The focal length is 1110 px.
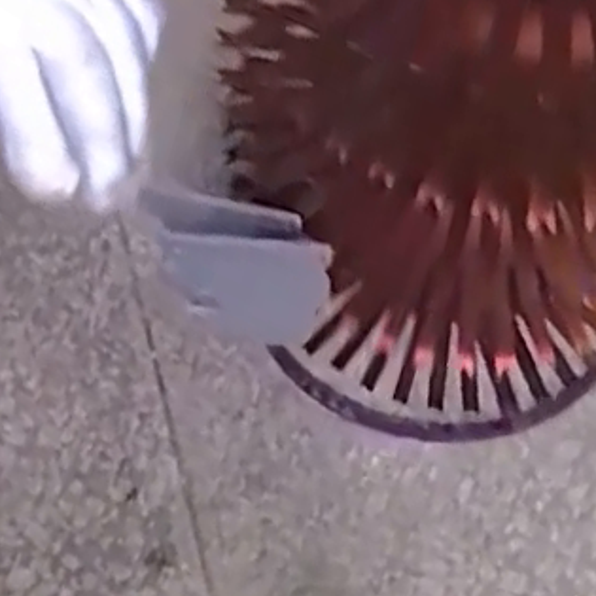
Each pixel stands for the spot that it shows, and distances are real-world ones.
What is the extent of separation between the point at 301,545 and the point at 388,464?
0.066 meters

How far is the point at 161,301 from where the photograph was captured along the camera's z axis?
2.114 feet

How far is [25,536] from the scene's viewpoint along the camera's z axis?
59.1cm

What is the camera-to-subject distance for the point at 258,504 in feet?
1.980

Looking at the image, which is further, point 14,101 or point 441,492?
point 441,492

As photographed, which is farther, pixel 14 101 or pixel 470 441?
pixel 470 441

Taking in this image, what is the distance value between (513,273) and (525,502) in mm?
164

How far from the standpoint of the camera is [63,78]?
0.386 m

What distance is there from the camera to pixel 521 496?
0.604 m

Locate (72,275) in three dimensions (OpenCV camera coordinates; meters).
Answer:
(-0.133, -0.013, 0.654)

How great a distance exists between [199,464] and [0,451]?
0.364 feet

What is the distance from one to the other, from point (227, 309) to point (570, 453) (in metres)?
0.232

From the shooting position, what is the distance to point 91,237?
0.658 m

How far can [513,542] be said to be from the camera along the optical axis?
596 millimetres

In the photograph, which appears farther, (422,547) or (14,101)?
(422,547)

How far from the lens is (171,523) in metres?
0.597

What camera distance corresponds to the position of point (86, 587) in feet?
1.906

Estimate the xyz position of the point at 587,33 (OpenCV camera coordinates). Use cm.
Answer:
(9.3, -8.5, 36.8)

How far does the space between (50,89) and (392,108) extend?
0.130 m

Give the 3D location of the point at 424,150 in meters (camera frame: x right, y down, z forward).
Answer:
(0.049, -0.057, 0.438)

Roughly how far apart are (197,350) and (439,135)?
0.820 ft
